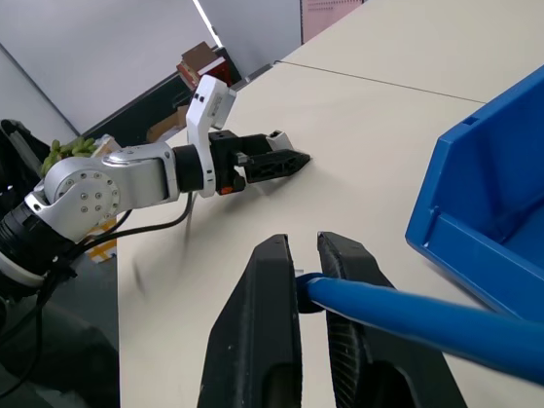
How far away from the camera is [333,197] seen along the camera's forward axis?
0.333 meters

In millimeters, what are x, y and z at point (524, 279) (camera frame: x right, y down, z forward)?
(104, 31, 157)

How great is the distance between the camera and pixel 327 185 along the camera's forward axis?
0.350 metres

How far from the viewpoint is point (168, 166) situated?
357mm

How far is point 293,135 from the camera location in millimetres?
452

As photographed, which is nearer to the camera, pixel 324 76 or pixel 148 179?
pixel 148 179

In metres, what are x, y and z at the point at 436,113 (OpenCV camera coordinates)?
(0.150, -0.083, 0.351)

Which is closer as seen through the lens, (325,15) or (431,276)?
(431,276)

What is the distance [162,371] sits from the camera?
27.7 cm

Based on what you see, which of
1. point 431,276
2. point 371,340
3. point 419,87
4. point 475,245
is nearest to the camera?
point 371,340

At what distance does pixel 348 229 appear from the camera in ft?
0.965

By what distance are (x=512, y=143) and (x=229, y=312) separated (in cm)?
19.6

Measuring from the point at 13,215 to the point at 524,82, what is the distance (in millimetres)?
379

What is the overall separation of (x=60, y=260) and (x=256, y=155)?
0.206m

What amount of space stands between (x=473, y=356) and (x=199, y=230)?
1.184 ft

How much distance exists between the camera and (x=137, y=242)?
439 mm

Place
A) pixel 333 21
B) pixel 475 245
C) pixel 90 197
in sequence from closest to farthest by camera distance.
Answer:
pixel 475 245 < pixel 90 197 < pixel 333 21

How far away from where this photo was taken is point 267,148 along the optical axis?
396 millimetres

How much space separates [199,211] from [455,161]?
0.947 feet

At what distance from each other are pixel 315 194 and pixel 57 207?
22.1cm

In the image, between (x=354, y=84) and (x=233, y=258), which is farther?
(x=354, y=84)

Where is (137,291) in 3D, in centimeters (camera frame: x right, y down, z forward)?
(-13.0, 8.5, 36.5)

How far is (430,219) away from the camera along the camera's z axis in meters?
0.198
